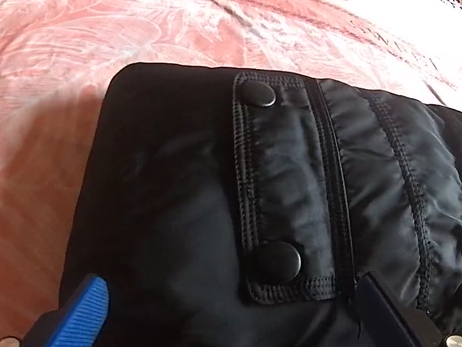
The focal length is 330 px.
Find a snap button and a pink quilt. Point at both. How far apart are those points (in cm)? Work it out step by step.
Snap button: pixel (257, 94), depth ≈ 16.1 cm
Pink quilt: pixel (12, 50), depth ≈ 27.3 cm
Gap in the image plane ≈ 25.7 cm
Depth gap = 27.3 - 16.1 = 11.2 cm
Straight-line distance = √(gap in the image plane² + depth gap²) = √(25.7² + 11.2²) = 28.0 cm
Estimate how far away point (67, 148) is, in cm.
22.3
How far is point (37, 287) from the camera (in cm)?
16.5
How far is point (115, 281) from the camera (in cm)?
12.0
